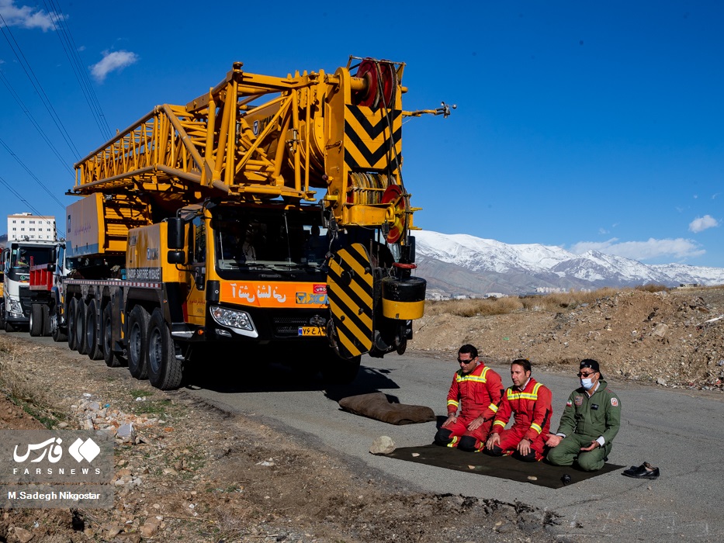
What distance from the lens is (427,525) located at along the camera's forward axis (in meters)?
5.30

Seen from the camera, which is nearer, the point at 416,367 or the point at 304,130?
the point at 304,130

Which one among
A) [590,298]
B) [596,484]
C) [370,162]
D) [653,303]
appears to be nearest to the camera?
[596,484]

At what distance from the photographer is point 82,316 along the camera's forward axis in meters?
17.5

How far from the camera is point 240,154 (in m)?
11.1

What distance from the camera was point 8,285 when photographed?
26.9 m

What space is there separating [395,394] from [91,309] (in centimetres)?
851

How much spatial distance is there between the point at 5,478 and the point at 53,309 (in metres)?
20.2

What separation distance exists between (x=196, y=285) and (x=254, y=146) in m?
2.16

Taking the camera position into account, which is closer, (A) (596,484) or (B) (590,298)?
(A) (596,484)

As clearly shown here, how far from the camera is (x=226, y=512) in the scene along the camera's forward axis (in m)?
5.62

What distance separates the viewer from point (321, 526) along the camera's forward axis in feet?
17.6

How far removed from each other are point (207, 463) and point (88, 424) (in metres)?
1.99

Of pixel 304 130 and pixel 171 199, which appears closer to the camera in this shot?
pixel 304 130

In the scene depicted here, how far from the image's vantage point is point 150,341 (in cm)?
1216

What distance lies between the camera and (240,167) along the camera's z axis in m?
10.5

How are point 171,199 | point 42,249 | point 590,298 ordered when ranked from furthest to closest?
1. point 590,298
2. point 42,249
3. point 171,199

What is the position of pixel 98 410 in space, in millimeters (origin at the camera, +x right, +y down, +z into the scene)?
(-3313, 1753, 9207)

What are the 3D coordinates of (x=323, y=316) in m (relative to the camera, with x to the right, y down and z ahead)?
(-0.54, 0.64, 10.31)

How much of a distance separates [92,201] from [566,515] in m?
13.6

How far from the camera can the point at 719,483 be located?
6401mm

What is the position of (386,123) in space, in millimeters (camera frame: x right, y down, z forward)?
(342, -2035, 10088)

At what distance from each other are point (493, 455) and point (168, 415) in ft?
14.6
